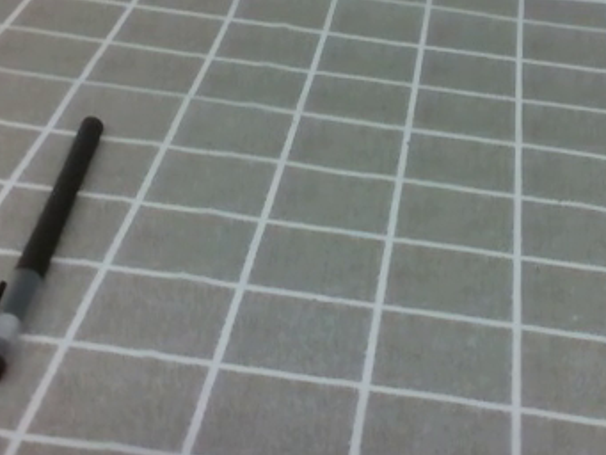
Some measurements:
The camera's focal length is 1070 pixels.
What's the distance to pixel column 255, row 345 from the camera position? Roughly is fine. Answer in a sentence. Pixel column 255, row 345 appears at a camera distance of 35 centimetres.
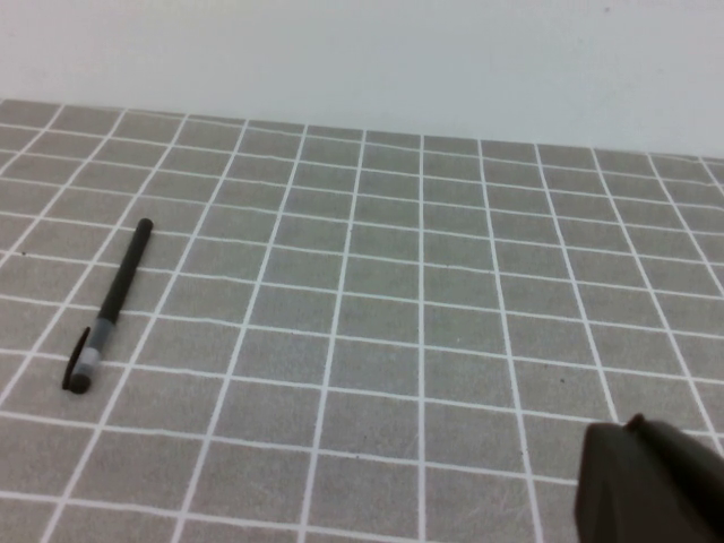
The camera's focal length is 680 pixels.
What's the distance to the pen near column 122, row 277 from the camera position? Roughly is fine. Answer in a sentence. The pen near column 122, row 277 appears at a camera distance of 38 centimetres.
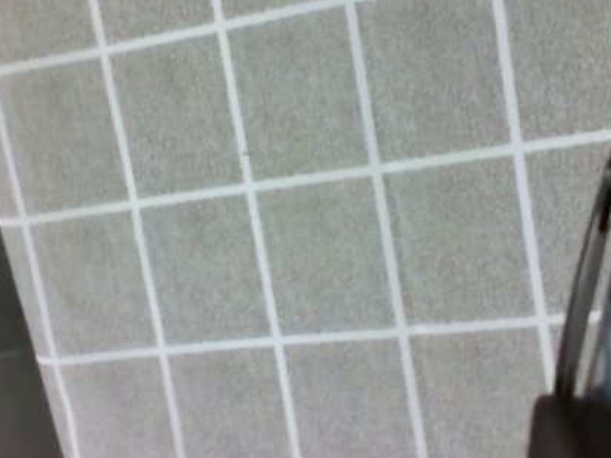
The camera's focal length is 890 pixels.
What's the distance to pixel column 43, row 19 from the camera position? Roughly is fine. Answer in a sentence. Pixel column 43, row 19 appears at a camera distance of 27 centimetres.
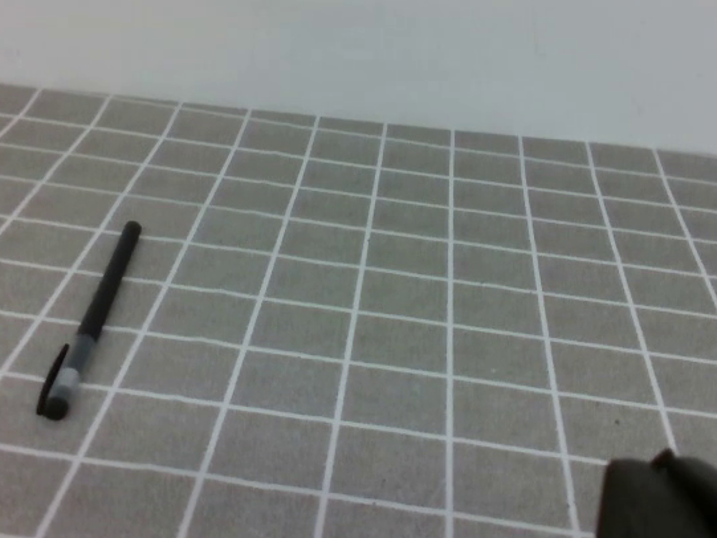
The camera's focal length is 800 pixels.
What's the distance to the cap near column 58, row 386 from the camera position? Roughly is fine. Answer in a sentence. The cap near column 58, row 386 appears at a camera distance of 33 centimetres.
